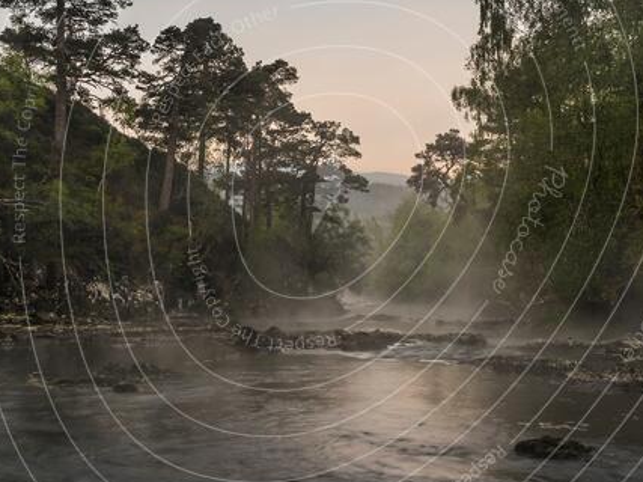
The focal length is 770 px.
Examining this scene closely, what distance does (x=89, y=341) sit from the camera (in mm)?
43566

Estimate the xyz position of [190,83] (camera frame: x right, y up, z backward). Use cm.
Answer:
(-1131, 1359, -6674)

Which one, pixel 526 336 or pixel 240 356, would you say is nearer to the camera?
pixel 240 356

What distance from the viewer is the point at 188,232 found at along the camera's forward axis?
2611 inches

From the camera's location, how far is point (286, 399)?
26559 mm

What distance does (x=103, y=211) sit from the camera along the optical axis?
54.0 m

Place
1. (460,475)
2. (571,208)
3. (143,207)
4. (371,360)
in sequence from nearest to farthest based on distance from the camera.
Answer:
(460,475), (371,360), (571,208), (143,207)

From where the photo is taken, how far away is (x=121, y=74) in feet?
193

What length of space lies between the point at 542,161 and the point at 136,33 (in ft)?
105

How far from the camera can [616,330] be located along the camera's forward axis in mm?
44853

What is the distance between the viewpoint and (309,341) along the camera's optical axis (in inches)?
1932

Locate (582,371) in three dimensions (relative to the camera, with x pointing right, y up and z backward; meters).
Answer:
(10.51, -5.25, -31.19)

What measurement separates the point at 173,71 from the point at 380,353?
1365 inches

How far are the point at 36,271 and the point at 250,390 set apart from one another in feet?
102

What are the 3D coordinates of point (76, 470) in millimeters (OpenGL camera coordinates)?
(-5104, -4776, -16187)

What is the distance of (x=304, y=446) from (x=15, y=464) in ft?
22.2

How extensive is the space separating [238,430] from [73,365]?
14728mm

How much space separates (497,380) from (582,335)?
52.2ft

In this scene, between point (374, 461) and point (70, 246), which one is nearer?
point (374, 461)

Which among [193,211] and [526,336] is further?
[193,211]

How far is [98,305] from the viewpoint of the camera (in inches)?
2207

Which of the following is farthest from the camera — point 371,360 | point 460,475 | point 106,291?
point 106,291

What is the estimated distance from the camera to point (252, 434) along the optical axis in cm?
2075
